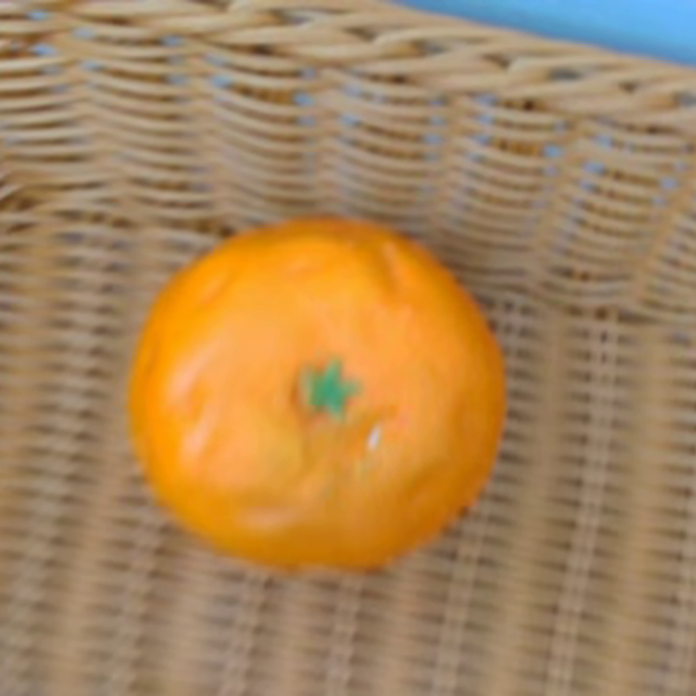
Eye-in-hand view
Moving straight along its axis, the tool tip reaches the level of the tan basket at pixel (21, 162) after 13 cm.
Moving straight along its axis, the tool tip reaches the level of the orange at pixel (317, 386) after 6 cm.
In the plane perpendicular to the gripper's axis, the tool must move to align with the tan basket at pixel (21, 162) by 7 cm to the left and 4 cm up.
